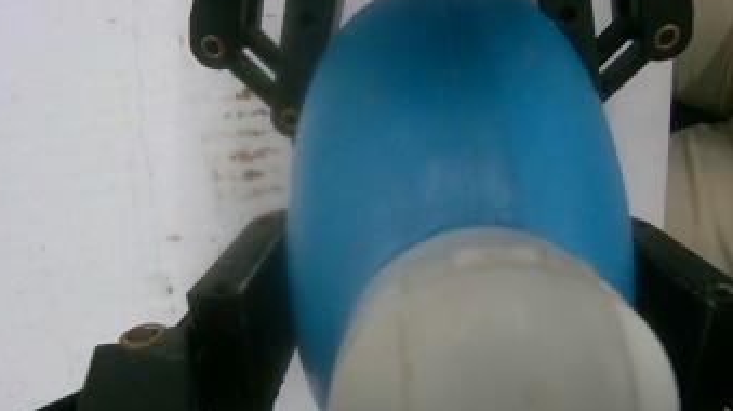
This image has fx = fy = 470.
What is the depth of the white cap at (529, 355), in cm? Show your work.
Actual span ≈ 3.9 cm
Endpoints: (340, 355), (664, 355)
Apparent span = 664 - 340 = 324 px
Depth = focal length · actual span / apparent span = 470 · 3.9 / 324 = 5.7 cm
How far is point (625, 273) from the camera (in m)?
0.07
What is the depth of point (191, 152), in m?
0.27
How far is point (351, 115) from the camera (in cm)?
7.4
